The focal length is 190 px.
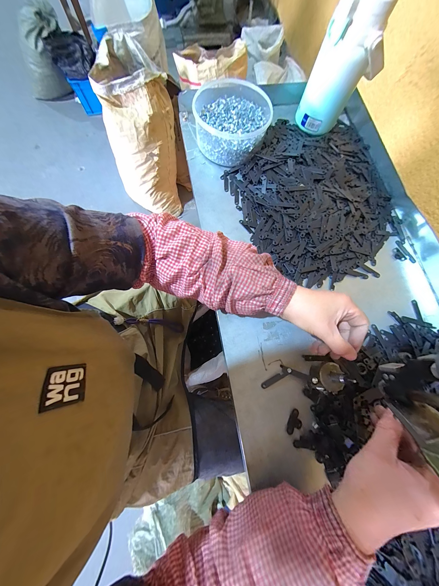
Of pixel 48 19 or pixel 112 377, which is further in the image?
pixel 48 19

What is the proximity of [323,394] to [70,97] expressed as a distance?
2.311 meters

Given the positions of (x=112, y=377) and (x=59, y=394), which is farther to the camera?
(x=112, y=377)

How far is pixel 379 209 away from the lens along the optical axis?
39.0 cm

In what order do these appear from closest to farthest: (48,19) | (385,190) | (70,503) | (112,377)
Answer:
(70,503), (112,377), (385,190), (48,19)

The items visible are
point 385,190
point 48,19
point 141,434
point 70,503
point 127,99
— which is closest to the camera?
point 70,503

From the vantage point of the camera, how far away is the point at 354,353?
0.821 feet

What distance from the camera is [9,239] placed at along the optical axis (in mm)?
158

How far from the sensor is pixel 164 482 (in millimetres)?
405

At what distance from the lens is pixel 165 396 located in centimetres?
47.5

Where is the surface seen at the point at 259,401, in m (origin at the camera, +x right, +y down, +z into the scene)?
(0.060, 0.162, 0.290)

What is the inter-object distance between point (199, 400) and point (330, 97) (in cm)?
74.0

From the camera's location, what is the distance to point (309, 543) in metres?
0.183

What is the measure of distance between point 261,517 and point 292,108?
75.5 cm

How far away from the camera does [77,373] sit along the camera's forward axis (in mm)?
207

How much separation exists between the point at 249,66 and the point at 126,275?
2.278 m

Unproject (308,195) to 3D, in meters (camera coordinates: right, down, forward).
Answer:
(0.166, -0.182, 0.363)

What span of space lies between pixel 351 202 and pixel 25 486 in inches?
21.60

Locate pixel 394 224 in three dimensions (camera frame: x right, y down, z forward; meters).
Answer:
(0.349, -0.137, 0.388)

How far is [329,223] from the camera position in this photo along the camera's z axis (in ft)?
1.141

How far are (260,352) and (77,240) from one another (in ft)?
0.929

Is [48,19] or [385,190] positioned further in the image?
[48,19]

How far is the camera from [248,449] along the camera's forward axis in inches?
10.80
